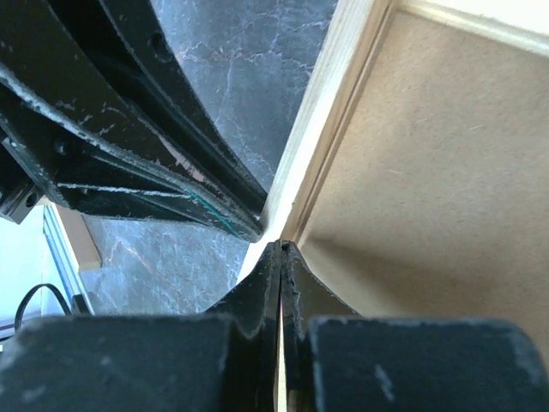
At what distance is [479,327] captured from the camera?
1.28 inches

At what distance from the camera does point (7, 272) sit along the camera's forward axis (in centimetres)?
65.8

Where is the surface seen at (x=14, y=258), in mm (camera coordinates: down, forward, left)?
(92, 652, 451)

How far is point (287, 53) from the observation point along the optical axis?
16.9 centimetres

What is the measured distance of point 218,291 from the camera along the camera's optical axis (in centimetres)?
23.3

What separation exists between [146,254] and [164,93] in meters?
0.22

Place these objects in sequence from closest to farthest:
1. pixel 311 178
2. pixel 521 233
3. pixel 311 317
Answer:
1. pixel 311 317
2. pixel 521 233
3. pixel 311 178

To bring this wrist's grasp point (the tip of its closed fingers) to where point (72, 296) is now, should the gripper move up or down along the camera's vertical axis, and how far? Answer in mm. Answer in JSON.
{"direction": "down", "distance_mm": 101}

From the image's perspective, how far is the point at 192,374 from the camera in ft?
0.10

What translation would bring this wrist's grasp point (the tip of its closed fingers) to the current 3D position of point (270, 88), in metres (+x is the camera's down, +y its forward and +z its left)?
(-0.074, 0.031, 0.005)

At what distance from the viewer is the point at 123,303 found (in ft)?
1.22

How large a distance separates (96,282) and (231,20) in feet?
1.15

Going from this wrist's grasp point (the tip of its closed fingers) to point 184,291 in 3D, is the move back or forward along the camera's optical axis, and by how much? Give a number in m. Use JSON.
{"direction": "forward", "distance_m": 0.119}

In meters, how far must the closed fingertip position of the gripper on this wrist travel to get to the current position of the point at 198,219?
0.04

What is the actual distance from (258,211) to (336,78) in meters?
0.06

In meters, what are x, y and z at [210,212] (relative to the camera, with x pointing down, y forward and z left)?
(0.003, 0.149, 0.025)

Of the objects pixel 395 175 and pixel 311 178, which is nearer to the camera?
pixel 395 175

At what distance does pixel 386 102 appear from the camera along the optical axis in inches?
4.83

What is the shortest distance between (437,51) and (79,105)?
103mm

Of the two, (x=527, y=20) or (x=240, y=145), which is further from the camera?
(x=240, y=145)

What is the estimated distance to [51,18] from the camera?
90 mm

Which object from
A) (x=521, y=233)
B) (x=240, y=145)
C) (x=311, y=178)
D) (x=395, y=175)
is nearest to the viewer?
(x=521, y=233)

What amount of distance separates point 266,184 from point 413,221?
87 millimetres

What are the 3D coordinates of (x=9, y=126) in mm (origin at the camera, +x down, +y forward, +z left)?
(-22, 105, 74)

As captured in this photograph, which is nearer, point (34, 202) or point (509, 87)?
point (509, 87)

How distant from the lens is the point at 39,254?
67.7 cm

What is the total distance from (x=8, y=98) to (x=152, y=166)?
0.04 m
